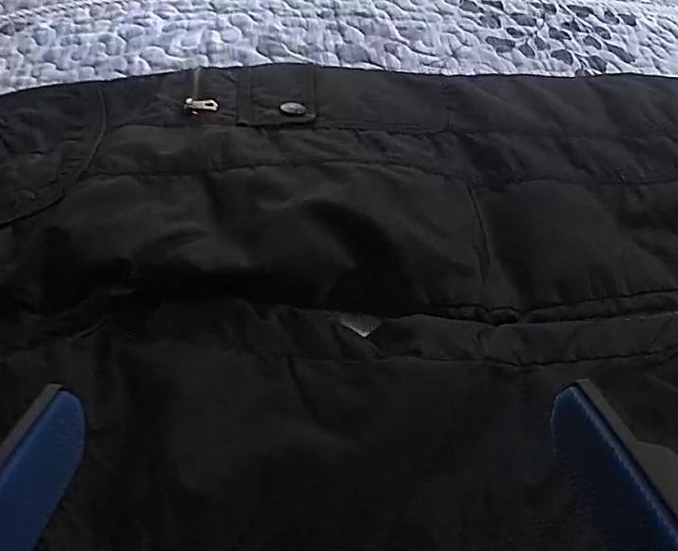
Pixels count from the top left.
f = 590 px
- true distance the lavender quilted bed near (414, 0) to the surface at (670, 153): 26.7 cm
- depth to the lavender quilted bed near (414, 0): 49.1 cm
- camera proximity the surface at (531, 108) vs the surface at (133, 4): the surface at (531, 108)
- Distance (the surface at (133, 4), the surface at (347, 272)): 35.2 cm
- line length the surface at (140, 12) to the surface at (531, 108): 34.8 cm
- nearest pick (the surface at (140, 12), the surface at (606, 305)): the surface at (606, 305)
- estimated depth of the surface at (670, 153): 38.2 cm
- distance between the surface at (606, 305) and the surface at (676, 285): 5.8 cm
